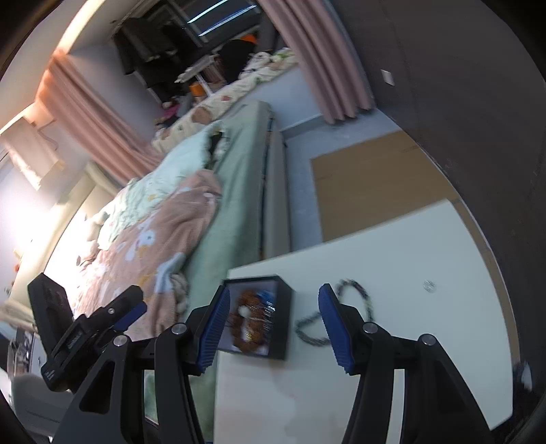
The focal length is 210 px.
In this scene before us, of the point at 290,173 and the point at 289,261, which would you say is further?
the point at 290,173

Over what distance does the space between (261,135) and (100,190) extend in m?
2.086

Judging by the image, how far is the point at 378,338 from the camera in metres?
0.069

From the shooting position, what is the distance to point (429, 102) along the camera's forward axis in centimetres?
58.6

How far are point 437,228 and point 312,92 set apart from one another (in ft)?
4.644

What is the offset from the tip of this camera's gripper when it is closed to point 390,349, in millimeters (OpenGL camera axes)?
(44, -8, 67)

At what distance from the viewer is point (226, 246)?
0.507 m

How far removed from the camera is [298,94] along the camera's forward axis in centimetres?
138.0

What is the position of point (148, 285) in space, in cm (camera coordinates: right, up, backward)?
(-30.1, -12.4, -43.2)

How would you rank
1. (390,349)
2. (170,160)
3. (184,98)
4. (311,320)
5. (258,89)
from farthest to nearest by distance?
(184,98), (258,89), (170,160), (311,320), (390,349)

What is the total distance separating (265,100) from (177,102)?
55.12 inches

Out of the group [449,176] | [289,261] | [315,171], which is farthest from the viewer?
[315,171]

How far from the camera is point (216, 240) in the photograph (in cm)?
53.5

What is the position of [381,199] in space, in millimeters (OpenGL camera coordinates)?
(507, 159, -881)

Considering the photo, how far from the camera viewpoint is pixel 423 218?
278 millimetres

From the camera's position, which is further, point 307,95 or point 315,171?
point 307,95

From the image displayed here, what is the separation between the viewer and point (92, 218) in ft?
3.932

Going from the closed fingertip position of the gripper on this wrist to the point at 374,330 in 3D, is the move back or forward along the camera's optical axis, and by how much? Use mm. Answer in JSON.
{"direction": "back", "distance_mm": 55}

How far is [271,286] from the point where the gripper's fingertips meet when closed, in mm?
196

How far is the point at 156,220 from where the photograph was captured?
58.9 cm

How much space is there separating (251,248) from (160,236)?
267 mm

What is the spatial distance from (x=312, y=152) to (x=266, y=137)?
0.429 meters

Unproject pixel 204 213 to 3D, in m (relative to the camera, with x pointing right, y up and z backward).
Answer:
(-0.207, 0.062, -0.610)

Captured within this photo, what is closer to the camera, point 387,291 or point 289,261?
point 387,291

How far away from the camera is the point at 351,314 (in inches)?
3.49

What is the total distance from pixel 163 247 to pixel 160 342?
512 mm

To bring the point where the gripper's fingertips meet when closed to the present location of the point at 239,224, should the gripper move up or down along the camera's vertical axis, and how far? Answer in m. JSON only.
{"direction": "up", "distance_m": 0.061}
